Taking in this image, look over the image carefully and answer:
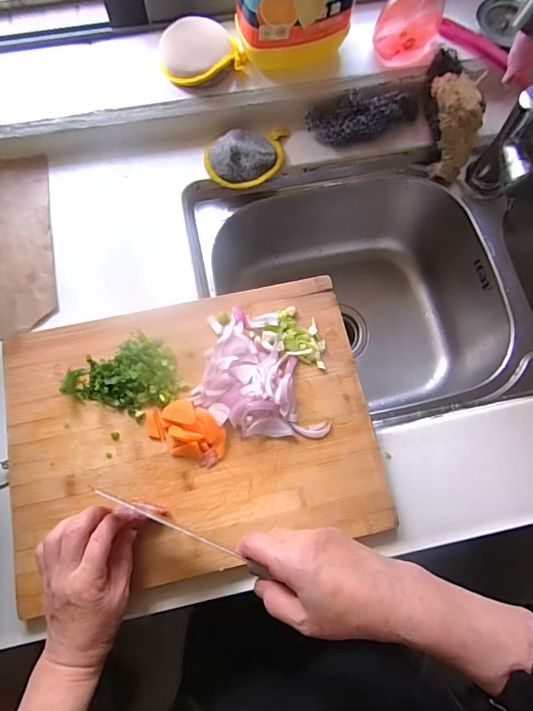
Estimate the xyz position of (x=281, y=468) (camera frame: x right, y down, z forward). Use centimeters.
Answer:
(1.6, 12.3, 47.7)

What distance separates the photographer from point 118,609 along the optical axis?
0.385 meters

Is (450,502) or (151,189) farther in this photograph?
(151,189)

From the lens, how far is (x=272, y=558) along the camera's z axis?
322mm

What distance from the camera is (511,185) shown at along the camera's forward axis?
0.566 metres

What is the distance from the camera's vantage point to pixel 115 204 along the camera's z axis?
1.932 feet

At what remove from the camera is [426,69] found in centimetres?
60.8

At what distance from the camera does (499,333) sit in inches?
23.88

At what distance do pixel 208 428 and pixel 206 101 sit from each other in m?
0.432

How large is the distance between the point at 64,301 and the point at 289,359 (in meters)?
0.290

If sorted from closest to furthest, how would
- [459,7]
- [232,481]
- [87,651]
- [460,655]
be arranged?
[460,655], [87,651], [232,481], [459,7]

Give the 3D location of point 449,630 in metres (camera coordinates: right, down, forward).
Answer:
(0.121, 0.183, 0.289)

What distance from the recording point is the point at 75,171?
0.597m

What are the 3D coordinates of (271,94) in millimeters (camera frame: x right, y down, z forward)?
(6, -357, 596)

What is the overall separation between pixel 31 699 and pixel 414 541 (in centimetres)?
38.9

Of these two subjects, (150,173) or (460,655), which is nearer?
(460,655)

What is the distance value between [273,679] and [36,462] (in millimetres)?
353

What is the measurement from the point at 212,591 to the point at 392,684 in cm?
19.0

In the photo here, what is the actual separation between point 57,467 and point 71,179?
1.250 feet

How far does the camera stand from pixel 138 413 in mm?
484

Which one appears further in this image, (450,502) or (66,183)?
(66,183)

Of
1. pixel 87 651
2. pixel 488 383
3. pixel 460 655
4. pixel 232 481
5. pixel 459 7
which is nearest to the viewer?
pixel 460 655

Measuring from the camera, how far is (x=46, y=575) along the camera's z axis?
387mm
